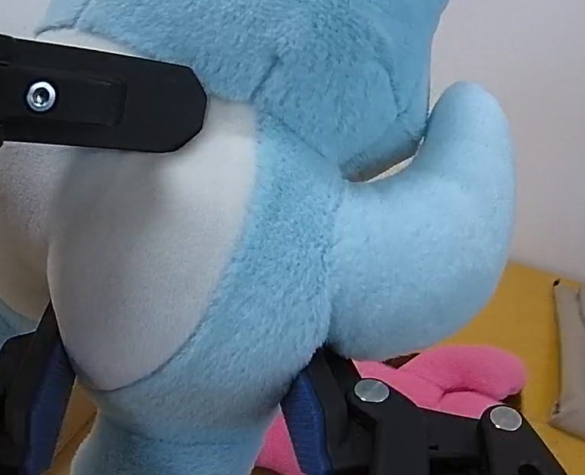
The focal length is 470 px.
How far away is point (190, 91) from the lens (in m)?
0.083

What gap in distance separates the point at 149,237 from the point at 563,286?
892 millimetres

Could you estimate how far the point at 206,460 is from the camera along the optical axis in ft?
0.325

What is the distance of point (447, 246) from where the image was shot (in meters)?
0.101

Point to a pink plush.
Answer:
[423, 392]

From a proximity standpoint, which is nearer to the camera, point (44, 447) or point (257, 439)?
point (44, 447)

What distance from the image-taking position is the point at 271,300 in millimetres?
90

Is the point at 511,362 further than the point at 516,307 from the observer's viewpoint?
No

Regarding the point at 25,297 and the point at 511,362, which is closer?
the point at 25,297

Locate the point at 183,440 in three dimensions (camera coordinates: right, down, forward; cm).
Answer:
(-2.2, 4.6, 9.6)

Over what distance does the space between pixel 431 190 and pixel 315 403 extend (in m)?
0.054

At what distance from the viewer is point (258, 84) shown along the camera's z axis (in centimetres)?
9.0

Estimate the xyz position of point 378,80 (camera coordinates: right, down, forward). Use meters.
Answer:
(0.020, -0.034, 0.101)

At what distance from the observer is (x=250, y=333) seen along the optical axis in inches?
3.50

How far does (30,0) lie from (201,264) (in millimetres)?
1121

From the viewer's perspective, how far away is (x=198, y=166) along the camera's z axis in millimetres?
88

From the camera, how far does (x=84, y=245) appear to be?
0.286 ft
